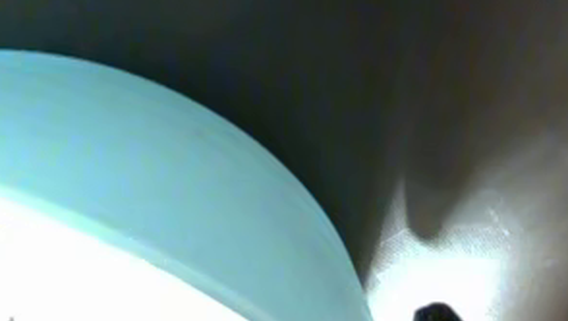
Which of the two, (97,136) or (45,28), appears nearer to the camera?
(97,136)

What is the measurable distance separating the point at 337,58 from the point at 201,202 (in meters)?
0.032

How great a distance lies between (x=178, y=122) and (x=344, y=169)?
30 mm

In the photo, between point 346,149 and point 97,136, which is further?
point 346,149

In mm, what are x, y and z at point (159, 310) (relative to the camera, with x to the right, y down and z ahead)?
(-22, 27, 120)

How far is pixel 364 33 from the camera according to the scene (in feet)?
0.298

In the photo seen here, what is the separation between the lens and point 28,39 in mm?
96

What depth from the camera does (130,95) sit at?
0.287 feet

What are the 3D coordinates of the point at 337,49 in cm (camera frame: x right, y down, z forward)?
(0.8, -1.7, 9.2)

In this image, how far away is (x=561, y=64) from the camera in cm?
9.0

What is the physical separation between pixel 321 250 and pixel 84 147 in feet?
0.124

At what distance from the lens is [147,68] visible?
9.7 centimetres

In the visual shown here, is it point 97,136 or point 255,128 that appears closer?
point 97,136

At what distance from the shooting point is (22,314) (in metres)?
0.119

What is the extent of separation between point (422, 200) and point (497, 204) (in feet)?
0.042

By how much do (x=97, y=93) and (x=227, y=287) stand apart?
0.108 feet

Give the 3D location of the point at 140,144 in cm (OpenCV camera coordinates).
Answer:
(-1.7, -0.2, 7.8)

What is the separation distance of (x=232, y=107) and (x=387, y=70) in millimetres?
25

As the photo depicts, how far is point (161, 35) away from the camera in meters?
0.094

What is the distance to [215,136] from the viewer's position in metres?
0.090

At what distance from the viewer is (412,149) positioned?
0.100 meters
